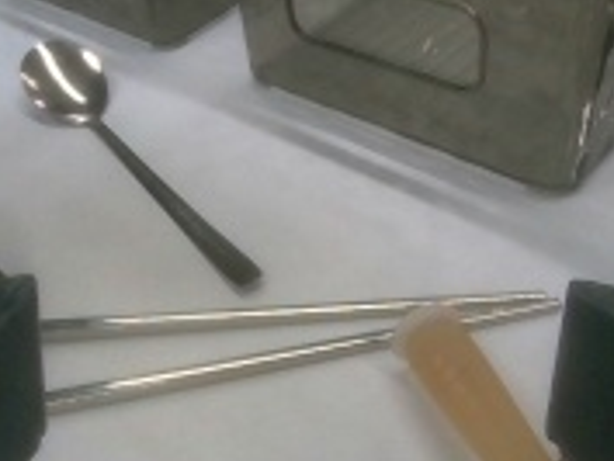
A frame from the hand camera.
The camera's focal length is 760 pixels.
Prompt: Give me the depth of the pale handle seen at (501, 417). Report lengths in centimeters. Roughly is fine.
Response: 19 centimeters

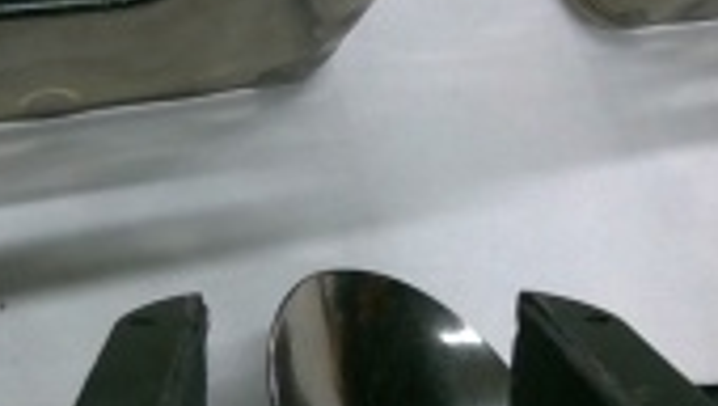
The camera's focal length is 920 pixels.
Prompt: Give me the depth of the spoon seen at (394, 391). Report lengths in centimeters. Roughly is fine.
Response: 12 centimeters

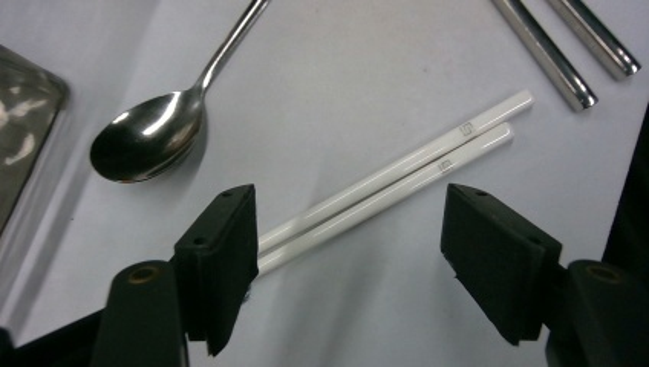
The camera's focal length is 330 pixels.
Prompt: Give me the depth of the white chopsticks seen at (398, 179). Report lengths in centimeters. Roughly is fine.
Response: 14 centimeters

